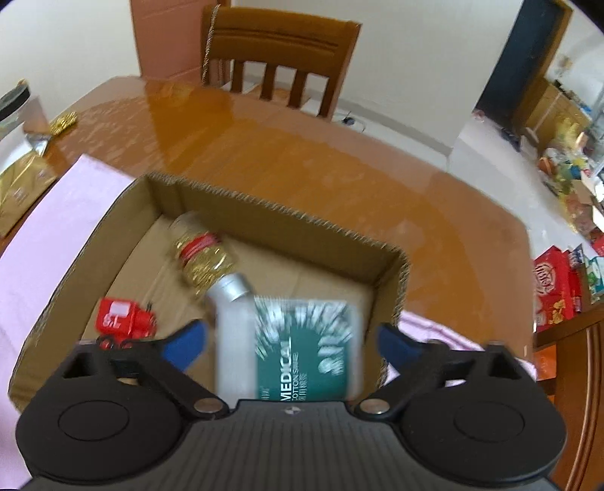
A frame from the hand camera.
**So how far away from us is the spot at (70, 286) in this picture? Spell it out.**
one hundred seventy-seven millimetres

**Which is closer to the camera if you compare the spot at (119, 132) and the spot at (192, 229)?**
the spot at (192, 229)

**What is the distance between the camera and the spot at (248, 121)? Spell it out.**
three hundred ninety-four millimetres

**Is it the case that the spot at (316, 174) is closer to the camera than the spot at (261, 321)? (Y/N)**
N

**depth from camera for the spot at (82, 250)
Spell it out.**
one hundred eighty-seven millimetres

**Between the spot at (70, 286) and the spot at (261, 321), what's the distance? Spell it out.**
one hundred sixty-three millimetres

**Give me the direct distance from the spot at (82, 250) to the spot at (316, 174). Spell it out.**
two hundred eighty-one millimetres

**Now find how far the spot at (119, 132) is from the spot at (192, 229). Spell it out.**
three hundred ten millimetres

